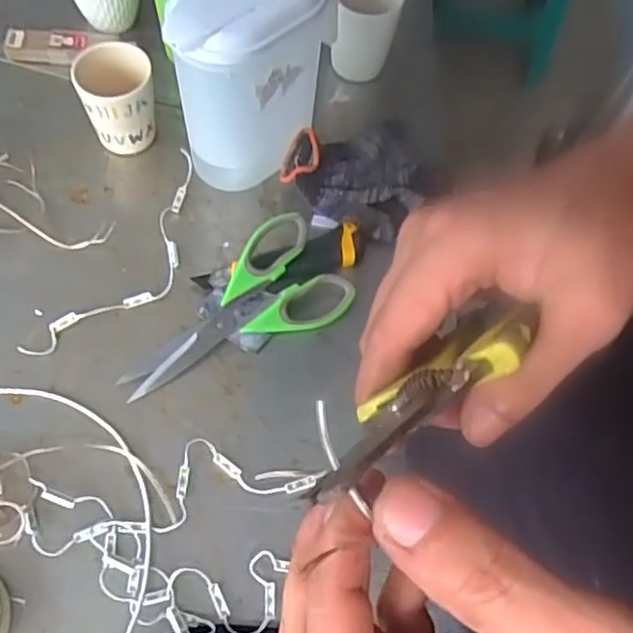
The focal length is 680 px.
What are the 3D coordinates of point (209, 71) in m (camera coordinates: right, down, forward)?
(-0.086, -0.196, 0.557)

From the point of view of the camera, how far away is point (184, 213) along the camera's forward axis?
0.692 meters

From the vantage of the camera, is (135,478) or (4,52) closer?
(135,478)

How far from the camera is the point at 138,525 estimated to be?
53.1 centimetres

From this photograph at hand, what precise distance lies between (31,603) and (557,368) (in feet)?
1.497

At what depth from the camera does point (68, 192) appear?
2.280ft

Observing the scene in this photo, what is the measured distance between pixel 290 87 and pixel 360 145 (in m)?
0.127

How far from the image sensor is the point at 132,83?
687mm

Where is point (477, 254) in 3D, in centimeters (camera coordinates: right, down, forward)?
(5.4, -2.1, 23.4)

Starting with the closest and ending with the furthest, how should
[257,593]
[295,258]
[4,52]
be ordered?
[257,593] → [295,258] → [4,52]

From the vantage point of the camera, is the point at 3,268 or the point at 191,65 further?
the point at 3,268

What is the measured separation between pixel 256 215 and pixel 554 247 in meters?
0.482

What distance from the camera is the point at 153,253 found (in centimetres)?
65.3

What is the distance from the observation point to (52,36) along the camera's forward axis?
772 millimetres

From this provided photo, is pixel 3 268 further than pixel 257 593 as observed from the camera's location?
Yes

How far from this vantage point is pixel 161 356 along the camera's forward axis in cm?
60.3

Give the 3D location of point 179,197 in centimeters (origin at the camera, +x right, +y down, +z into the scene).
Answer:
(-13.8, -11.9, 68.9)

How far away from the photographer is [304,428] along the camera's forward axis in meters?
0.581

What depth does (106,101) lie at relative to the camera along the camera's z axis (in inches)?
25.47

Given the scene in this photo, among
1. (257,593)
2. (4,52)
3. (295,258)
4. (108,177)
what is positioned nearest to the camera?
(257,593)

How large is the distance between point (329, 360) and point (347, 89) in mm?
335

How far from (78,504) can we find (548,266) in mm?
436

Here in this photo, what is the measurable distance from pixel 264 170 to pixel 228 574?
0.396 metres
